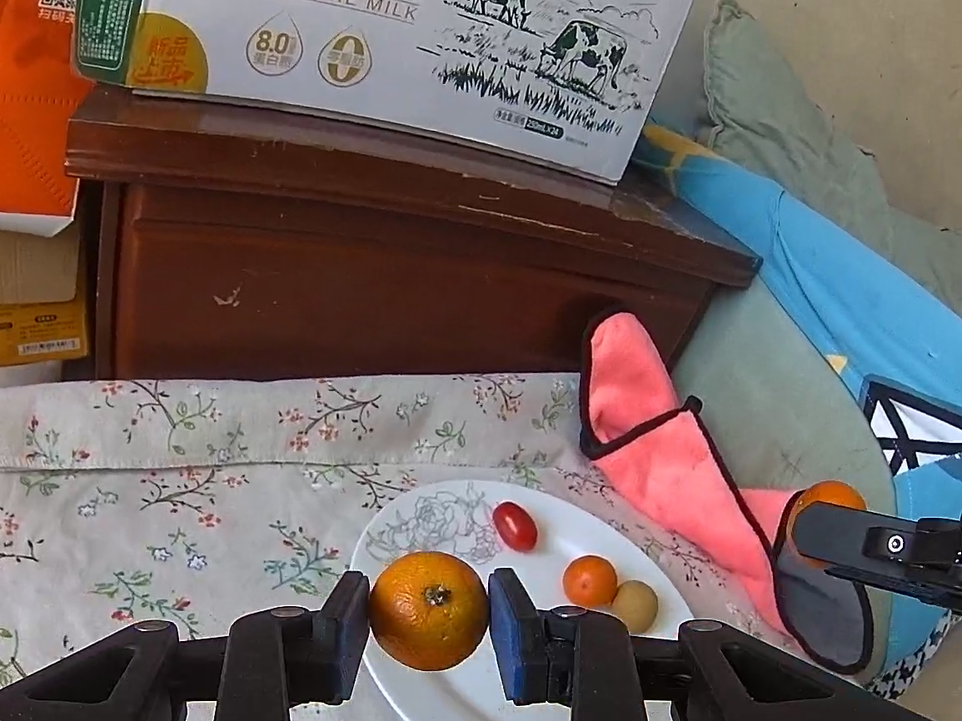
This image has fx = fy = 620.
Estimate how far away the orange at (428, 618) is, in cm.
14.6
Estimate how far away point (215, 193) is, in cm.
28.3
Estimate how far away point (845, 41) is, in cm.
74.0
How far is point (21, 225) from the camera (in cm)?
31.7
